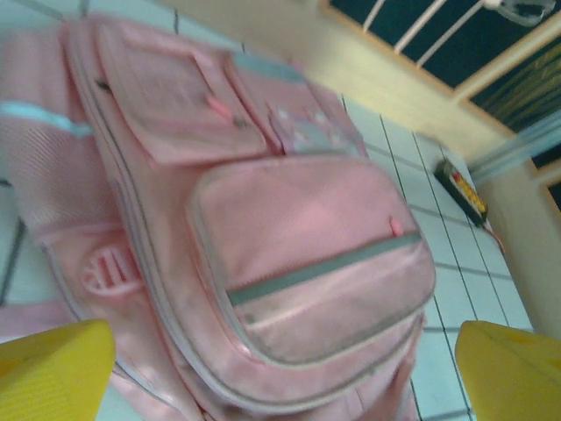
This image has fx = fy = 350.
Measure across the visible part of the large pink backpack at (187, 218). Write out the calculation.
Physical span ≈ 31.6 cm
Endpoints: (23, 218), (414, 218)
Apparent span = 414 - 23 = 391 px
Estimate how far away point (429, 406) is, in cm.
40.2
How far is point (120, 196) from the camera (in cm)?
23.2
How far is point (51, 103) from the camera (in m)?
0.24
